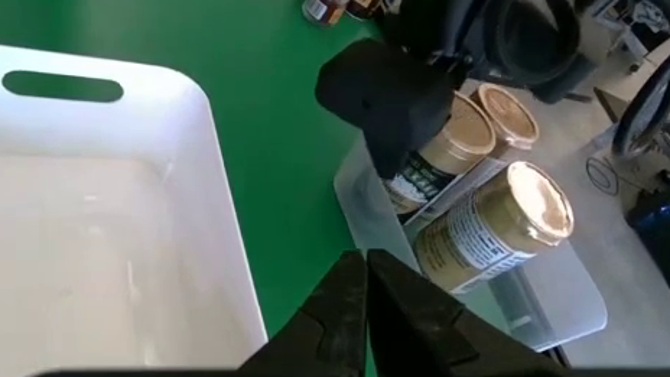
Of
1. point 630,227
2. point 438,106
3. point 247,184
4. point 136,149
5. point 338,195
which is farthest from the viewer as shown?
point 630,227

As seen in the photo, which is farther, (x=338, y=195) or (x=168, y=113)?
(x=338, y=195)

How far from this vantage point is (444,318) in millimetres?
71

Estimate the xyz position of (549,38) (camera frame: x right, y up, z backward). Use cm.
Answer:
(11.0, 7.7, -24.7)

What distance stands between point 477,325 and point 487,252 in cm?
26.6

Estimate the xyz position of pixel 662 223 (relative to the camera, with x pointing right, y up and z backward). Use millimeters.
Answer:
(1669, -178, -2462)

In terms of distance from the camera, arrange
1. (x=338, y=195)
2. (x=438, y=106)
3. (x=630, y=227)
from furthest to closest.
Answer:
1. (x=630, y=227)
2. (x=338, y=195)
3. (x=438, y=106)

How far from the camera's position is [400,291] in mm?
82

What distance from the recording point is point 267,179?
361 mm

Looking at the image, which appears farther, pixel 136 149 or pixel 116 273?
pixel 136 149

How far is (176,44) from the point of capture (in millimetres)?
393

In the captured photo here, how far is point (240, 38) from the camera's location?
0.438 m

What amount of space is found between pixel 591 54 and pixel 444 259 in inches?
6.43

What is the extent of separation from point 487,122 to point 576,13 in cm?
10.3

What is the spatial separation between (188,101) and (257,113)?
13.4 cm

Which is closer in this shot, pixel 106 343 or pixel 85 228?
pixel 106 343

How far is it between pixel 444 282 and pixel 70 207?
0.258 m

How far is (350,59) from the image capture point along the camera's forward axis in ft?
0.768

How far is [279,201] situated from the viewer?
35.6cm

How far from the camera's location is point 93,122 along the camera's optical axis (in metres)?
0.266

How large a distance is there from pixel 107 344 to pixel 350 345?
0.223 m

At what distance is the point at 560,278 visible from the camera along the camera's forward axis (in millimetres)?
377

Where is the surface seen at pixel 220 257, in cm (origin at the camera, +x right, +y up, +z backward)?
(-5.8, -3.5, -23.6)
